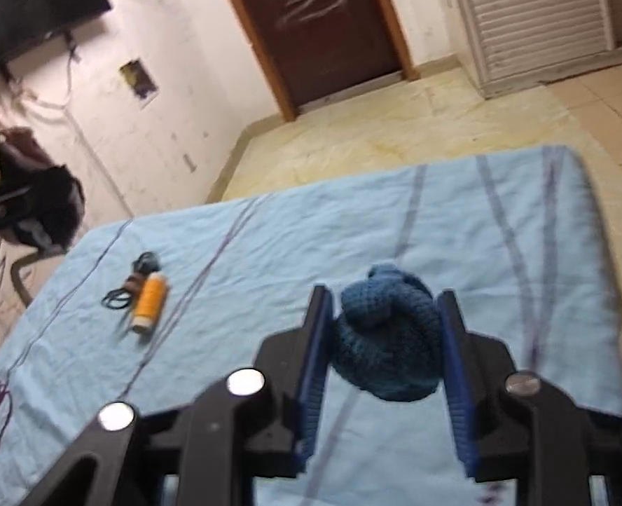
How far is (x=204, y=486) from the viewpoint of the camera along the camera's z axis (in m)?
0.062

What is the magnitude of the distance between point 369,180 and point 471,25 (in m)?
1.793

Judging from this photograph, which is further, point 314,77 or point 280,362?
point 314,77

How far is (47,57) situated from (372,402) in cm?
165.7

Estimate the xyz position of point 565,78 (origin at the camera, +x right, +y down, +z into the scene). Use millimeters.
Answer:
(1253, -859, 1746)

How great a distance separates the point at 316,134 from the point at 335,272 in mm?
2255

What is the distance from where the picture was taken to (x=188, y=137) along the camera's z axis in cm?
214.8

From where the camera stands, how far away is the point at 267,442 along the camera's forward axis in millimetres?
77

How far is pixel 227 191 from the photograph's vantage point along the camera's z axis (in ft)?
7.710

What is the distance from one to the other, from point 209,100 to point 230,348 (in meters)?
2.447

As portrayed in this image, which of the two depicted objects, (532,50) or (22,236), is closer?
(22,236)

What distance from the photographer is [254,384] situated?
3.40 inches

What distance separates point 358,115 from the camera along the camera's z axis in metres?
2.379

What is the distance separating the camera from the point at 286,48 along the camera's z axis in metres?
2.487

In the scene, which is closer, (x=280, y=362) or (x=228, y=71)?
(x=280, y=362)

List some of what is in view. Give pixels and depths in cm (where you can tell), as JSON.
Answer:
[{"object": "blue knitted ball", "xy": [389, 349], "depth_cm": 10.9}, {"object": "coiled black cable", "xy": [130, 286]}]

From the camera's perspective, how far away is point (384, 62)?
2483mm

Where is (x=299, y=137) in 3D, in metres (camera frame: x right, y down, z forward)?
(-0.077, -0.679, 2.488)
